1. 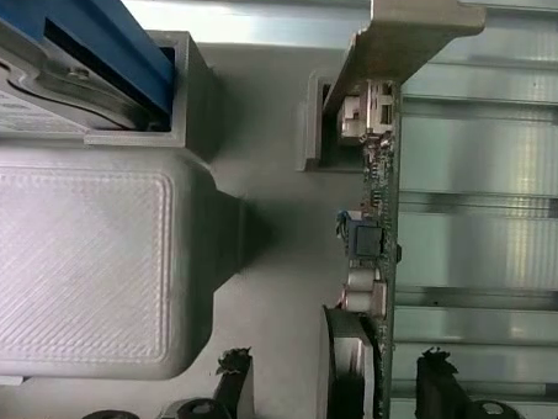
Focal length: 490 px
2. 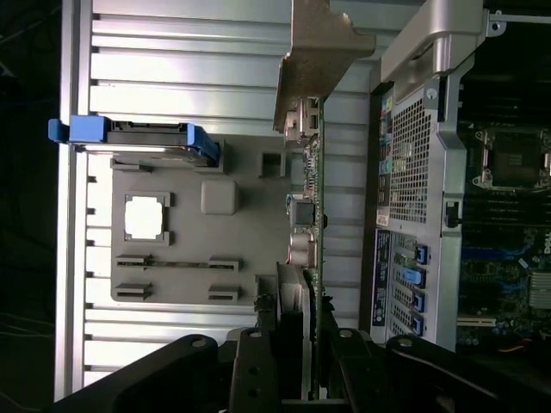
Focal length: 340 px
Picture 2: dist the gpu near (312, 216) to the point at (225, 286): 0.305m
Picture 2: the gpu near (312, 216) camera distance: 0.136m
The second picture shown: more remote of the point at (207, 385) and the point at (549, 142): the point at (549, 142)
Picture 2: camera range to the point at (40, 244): 1.290m
